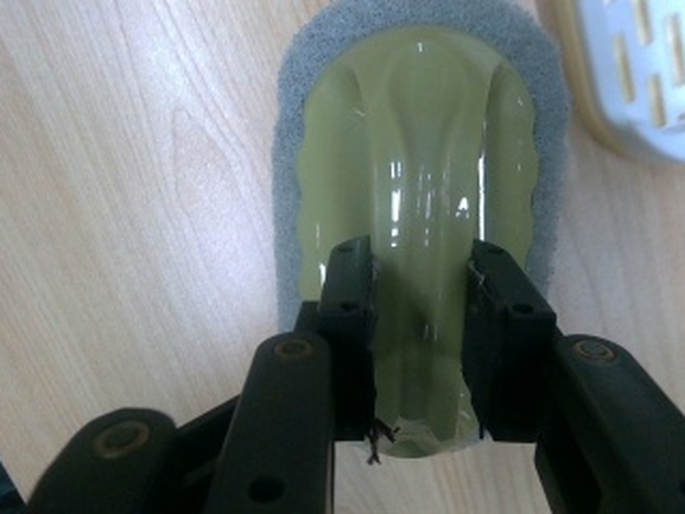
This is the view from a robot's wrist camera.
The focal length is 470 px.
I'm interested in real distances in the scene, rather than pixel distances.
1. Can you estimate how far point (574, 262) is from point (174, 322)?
15.6 cm.
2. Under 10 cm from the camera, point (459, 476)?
No.
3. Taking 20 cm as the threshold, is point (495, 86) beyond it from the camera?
No.
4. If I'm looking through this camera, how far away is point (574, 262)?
17.4 cm.
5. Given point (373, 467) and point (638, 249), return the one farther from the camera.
Point (373, 467).
